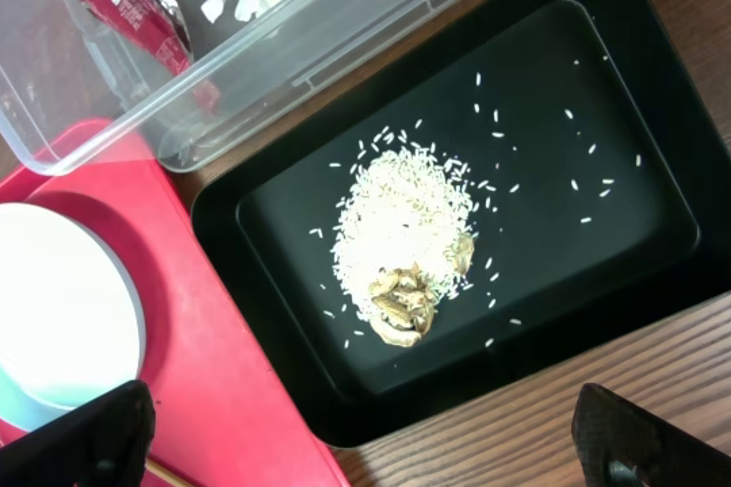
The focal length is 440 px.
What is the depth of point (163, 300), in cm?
32.7
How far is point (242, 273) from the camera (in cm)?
29.0
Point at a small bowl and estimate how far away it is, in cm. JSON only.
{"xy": [39, 317], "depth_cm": 34.8}
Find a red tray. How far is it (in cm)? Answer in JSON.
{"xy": [233, 440], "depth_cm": 33.4}
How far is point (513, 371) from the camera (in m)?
0.260
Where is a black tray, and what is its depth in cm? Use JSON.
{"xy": [600, 276], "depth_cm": 26.3}
